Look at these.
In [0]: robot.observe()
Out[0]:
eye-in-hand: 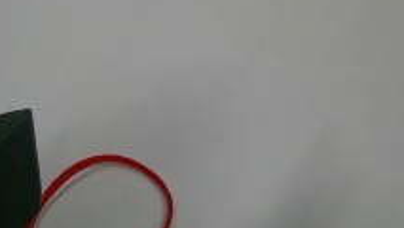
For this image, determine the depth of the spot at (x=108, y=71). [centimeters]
~17.8 centimeters
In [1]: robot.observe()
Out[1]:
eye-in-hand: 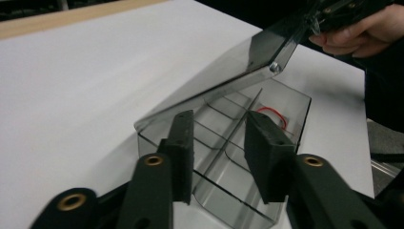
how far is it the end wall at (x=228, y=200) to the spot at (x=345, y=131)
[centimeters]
~24.9 centimeters
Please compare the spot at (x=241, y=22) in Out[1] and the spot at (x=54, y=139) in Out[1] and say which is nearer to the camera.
the spot at (x=54, y=139) in Out[1]
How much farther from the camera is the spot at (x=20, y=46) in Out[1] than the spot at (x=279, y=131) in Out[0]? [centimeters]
11.7 centimeters
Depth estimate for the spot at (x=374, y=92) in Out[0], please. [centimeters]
~19.2 centimeters
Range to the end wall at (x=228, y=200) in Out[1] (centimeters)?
~15.2 centimeters
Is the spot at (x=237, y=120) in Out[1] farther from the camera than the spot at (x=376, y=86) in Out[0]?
yes
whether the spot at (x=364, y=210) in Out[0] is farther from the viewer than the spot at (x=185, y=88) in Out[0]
no
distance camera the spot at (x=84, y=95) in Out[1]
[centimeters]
~24.7 centimeters
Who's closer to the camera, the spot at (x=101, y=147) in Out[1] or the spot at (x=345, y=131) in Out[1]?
the spot at (x=101, y=147) in Out[1]
